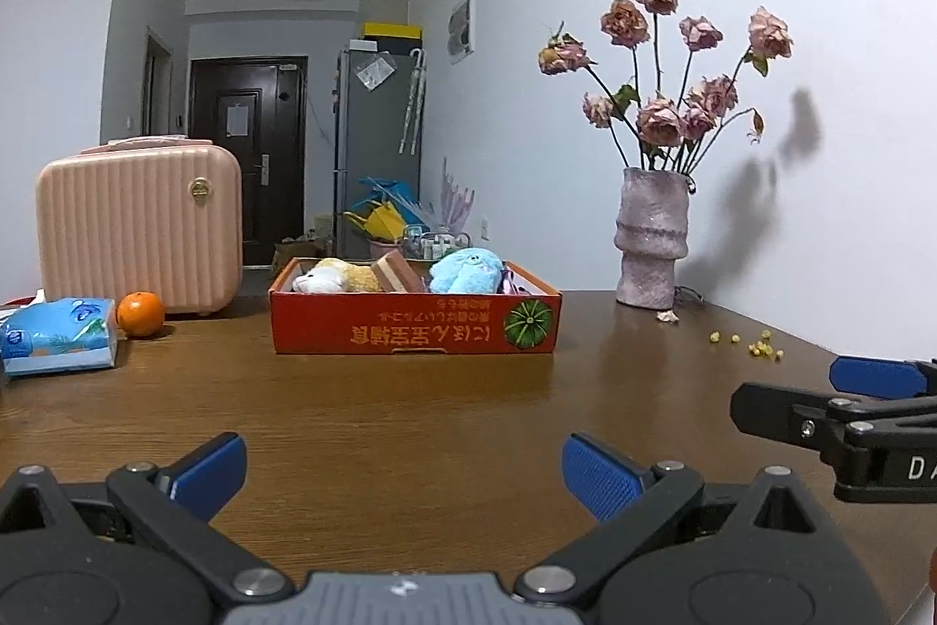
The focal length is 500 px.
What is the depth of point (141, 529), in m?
0.073
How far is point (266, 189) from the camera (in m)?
4.728
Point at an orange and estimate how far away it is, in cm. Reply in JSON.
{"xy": [141, 312], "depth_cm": 55.5}
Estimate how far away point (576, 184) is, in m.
1.411
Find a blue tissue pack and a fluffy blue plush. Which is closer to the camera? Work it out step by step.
Blue tissue pack: pixel (67, 333), depth ≈ 43.6 cm
Fluffy blue plush: pixel (469, 270), depth ≈ 57.5 cm
Comparison: 43.6 < 57.5
Answer: blue tissue pack
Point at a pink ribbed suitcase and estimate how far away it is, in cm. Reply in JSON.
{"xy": [144, 213], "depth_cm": 59.0}
